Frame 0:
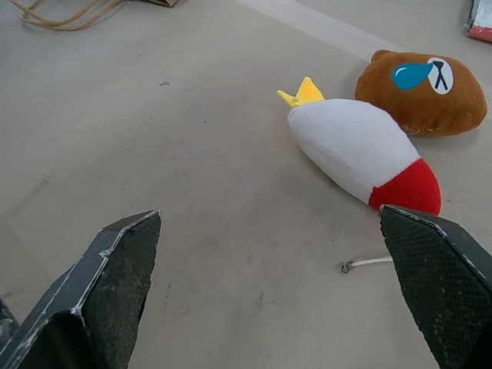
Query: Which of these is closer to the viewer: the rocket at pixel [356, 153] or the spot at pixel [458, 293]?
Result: The spot at pixel [458, 293]
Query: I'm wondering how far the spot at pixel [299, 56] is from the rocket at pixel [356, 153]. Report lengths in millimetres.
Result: 161 mm
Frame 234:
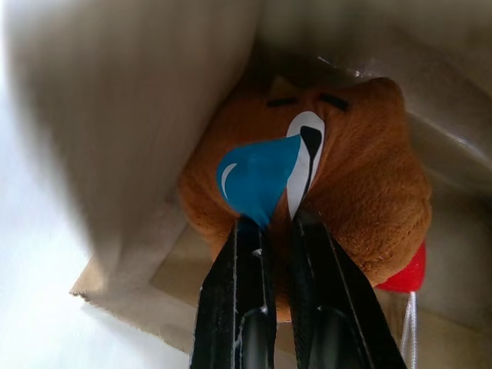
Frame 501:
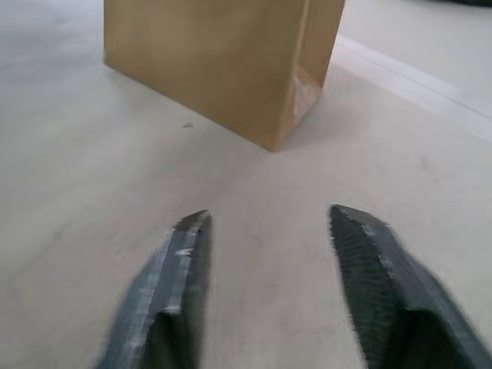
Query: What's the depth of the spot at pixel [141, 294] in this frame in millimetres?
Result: 63 mm
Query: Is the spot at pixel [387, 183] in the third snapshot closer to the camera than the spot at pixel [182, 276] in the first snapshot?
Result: Nope
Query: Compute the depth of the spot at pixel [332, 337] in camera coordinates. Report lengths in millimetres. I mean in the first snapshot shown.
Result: 157 mm
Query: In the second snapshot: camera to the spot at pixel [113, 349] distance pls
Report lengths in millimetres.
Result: 110 mm
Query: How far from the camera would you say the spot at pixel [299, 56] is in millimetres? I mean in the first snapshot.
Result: 302 mm
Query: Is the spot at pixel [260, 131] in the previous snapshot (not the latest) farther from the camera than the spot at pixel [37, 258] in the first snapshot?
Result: Nope
